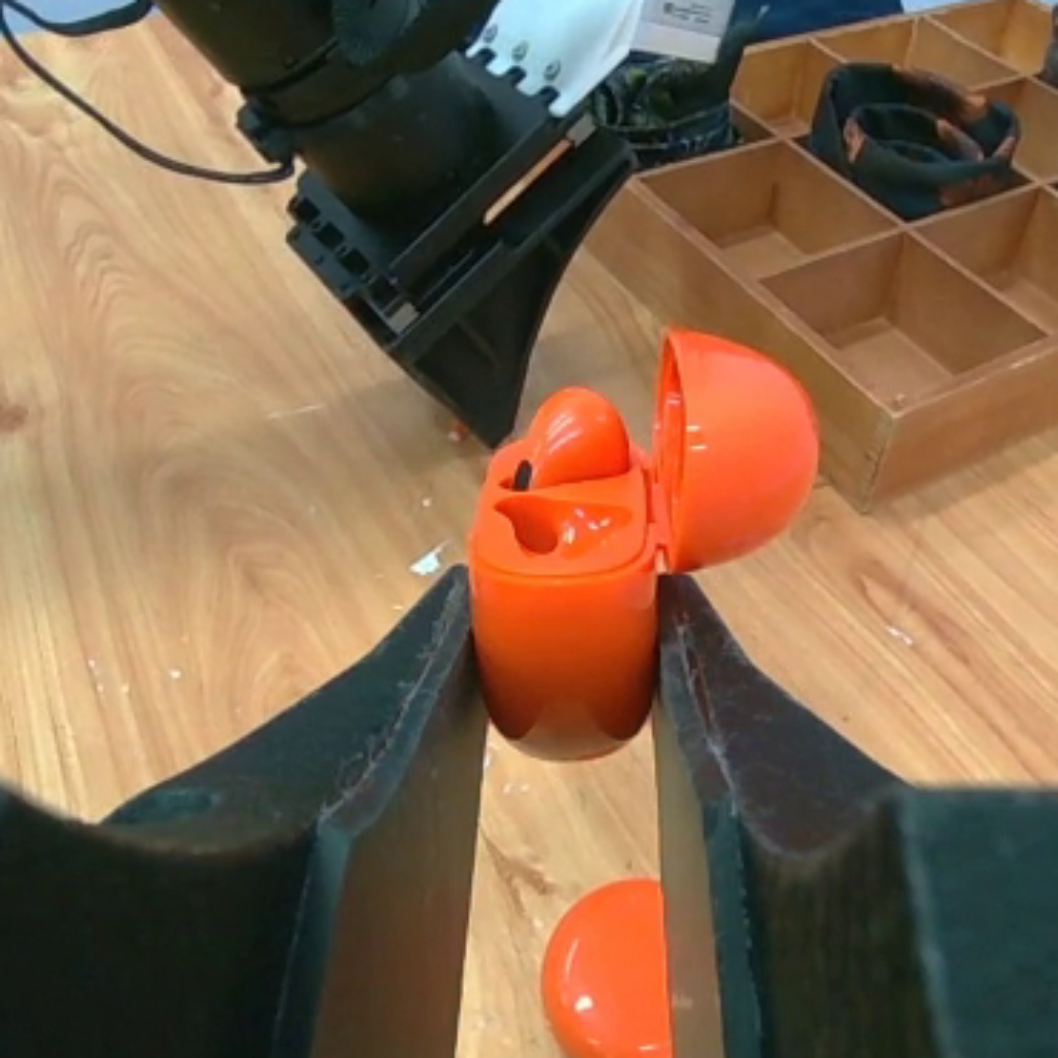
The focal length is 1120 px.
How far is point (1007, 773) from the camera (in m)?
0.34
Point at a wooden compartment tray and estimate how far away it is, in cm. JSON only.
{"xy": [945, 338], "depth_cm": 46.6}
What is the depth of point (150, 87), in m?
0.61
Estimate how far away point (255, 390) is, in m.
0.43
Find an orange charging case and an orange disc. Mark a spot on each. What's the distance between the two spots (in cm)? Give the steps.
Orange charging case: at (587, 516), depth ≈ 12.7 cm
Orange disc: at (607, 953), depth ≈ 26.6 cm
Difference in the image plane ≈ 11.3 cm
Depth difference = 26.6 − 12.7 = 13.9 cm
Total distance = √(difference in the image plane² + depth difference²) = √(11.3² + 13.9²) = 17.9 cm
